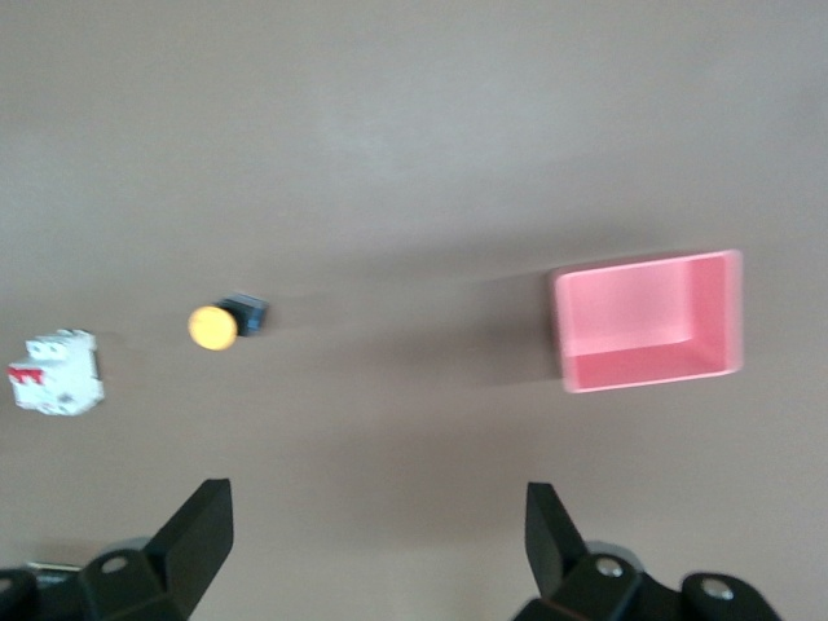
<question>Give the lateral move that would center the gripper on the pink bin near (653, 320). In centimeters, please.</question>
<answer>Right 24.9 centimeters</answer>
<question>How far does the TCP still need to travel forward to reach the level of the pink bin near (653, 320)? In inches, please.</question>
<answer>13.1 inches</answer>
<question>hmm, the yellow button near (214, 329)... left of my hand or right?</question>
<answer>Left</answer>
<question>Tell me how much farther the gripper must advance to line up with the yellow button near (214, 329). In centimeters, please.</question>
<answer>28.1 centimeters</answer>
